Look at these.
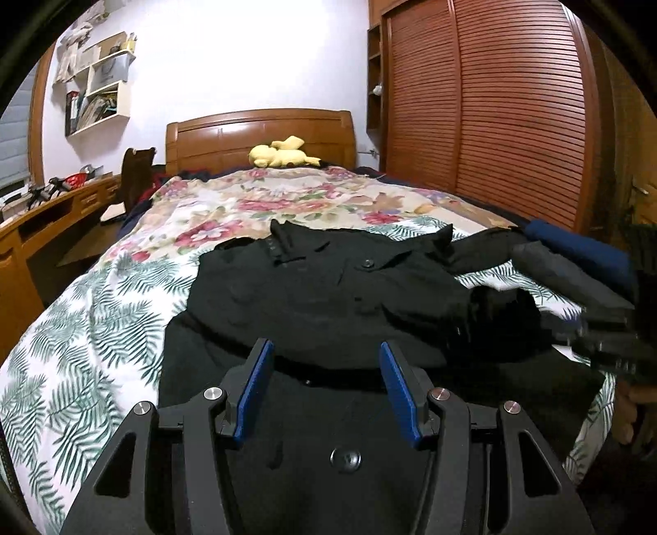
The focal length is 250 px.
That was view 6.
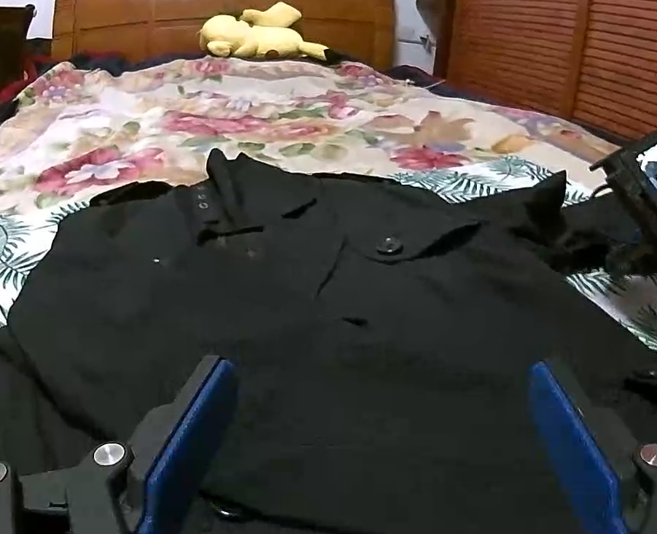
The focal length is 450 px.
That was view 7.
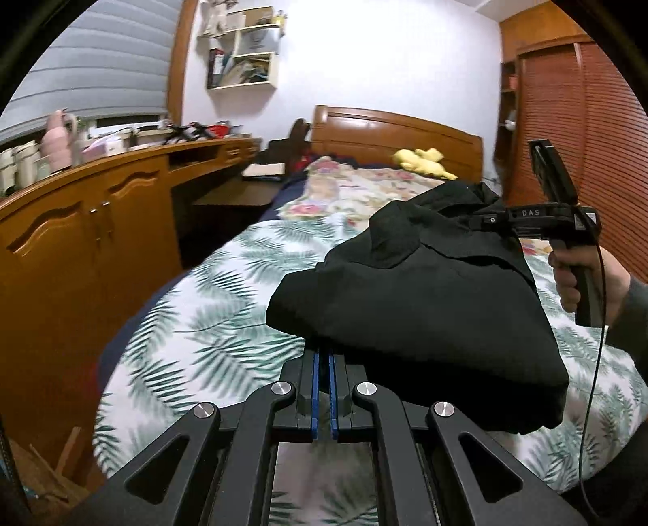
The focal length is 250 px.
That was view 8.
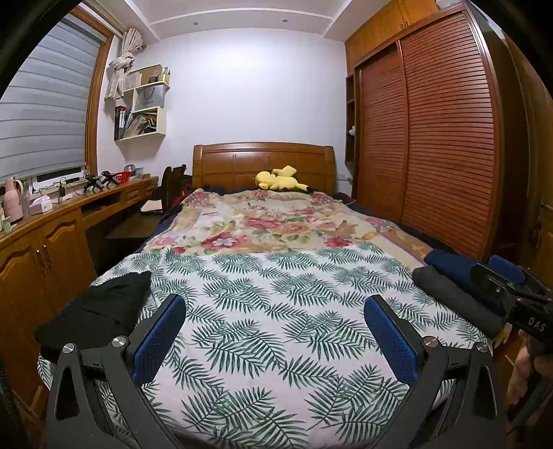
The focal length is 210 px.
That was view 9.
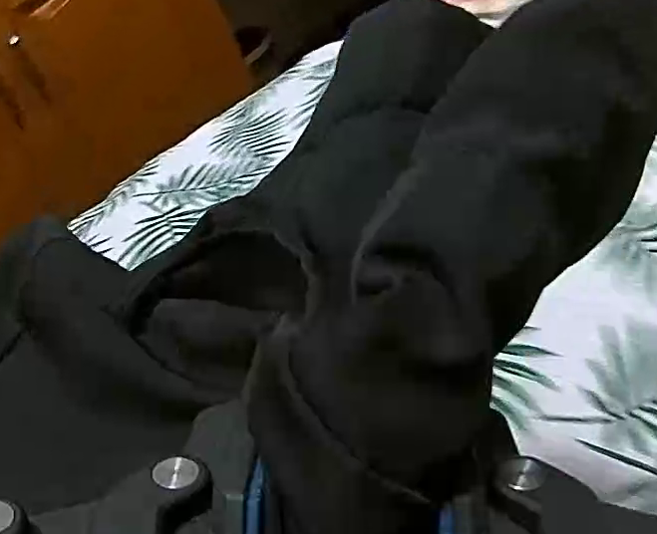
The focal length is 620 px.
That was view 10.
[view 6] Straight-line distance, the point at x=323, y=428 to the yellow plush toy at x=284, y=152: 167.3 centimetres.
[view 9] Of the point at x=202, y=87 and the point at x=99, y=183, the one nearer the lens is the point at x=99, y=183.
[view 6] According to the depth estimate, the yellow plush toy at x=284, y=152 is 154.3 centimetres from the camera.
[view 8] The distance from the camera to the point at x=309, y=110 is 177.3 centimetres.
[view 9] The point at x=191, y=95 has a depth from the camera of 185.3 centimetres.
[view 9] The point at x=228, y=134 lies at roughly 203.1 centimetres from the camera.
